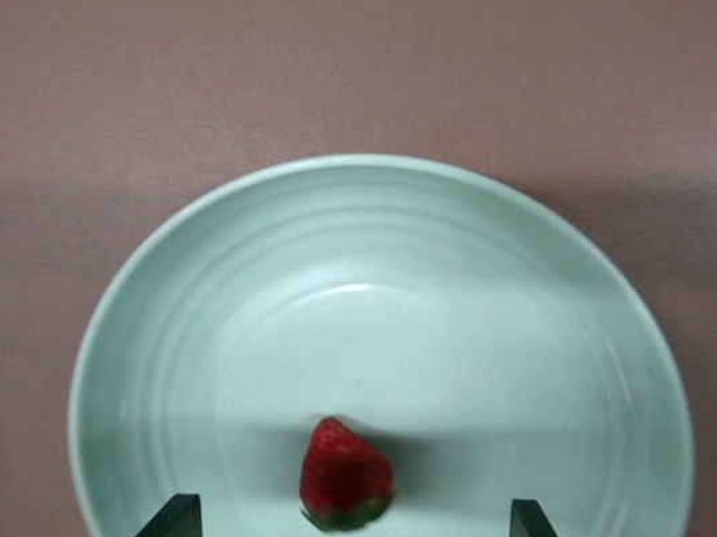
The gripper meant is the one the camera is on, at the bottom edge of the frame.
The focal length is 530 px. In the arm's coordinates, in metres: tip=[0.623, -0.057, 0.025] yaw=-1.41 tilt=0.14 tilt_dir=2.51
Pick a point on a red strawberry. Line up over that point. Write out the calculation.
Red strawberry: pixel (345, 490)
Spot straight below the gripper: (359, 521)
Error right in the image: about -0.003 m
Error up in the image: about 0.010 m
Image right, in the arm's axes = (cos(yaw), sin(yaw)) = (cos(-1.41), sin(-1.41)) = (0.160, -0.987)
Image up, in the arm's axes = (-sin(yaw), cos(yaw)) = (0.987, 0.160)
Move = error right * image right + error up * image up = -0.003 * (0.160, -0.987) + 0.010 * (0.987, 0.160) = (0.009, 0.005) m
Goal = tip + move = (0.623, -0.057) + (0.009, 0.005) = (0.632, -0.052) m
Distance to move = sqrt(0.009^2 + 0.005^2) = 0.010 m
Already lined up (within 0.02 m)? 0.010 < 0.02, so yes
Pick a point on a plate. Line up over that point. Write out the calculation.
Plate: pixel (399, 296)
Spot straight below the gripper: (359, 521)
Error right in the image: about 0.013 m
Error up in the image: about 0.070 m
Image right, in the arm's axes = (cos(yaw), sin(yaw)) = (cos(-1.41), sin(-1.41)) = (0.160, -0.987)
Image up, in the arm's axes = (-sin(yaw), cos(yaw)) = (0.987, 0.160)
Move = error right * image right + error up * image up = 0.013 * (0.160, -0.987) + 0.070 * (0.987, 0.160) = (0.071, -0.002) m
Goal = tip + move = (0.623, -0.057) + (0.071, -0.002) = (0.694, -0.059) m
Distance to move = sqrt(0.071^2 + (-0.002)^2) = 0.071 m
Already lined up (within 0.02 m)? 0.071 >= 0.02, so no
